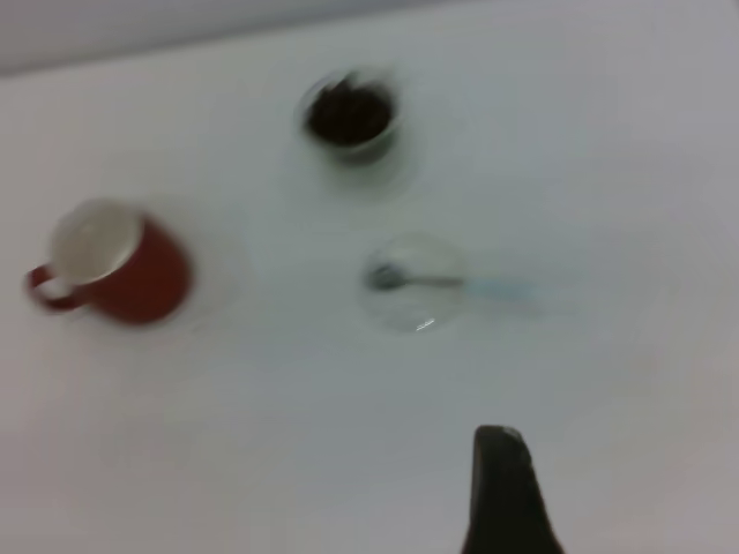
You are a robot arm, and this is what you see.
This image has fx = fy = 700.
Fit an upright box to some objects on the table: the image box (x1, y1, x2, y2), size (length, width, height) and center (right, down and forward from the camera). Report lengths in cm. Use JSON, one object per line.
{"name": "red mug", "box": [27, 200, 193, 324], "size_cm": [8.9, 8.6, 9.1], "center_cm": [-20.3, 0.0, 57.6]}

